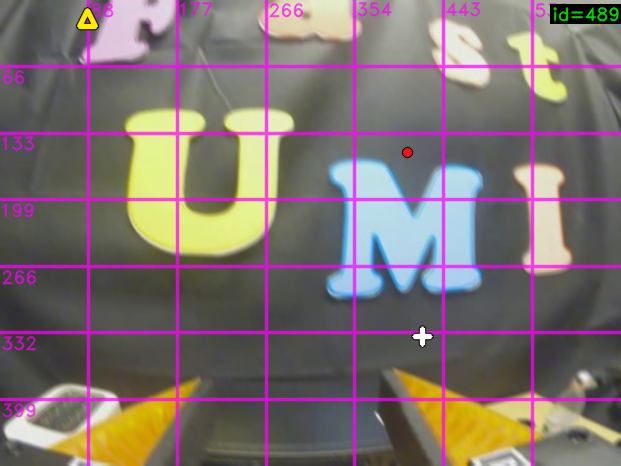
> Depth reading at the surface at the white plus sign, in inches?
28.5
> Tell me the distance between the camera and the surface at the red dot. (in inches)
30.0
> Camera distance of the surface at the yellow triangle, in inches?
26.4
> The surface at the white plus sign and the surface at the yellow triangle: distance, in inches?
48.8
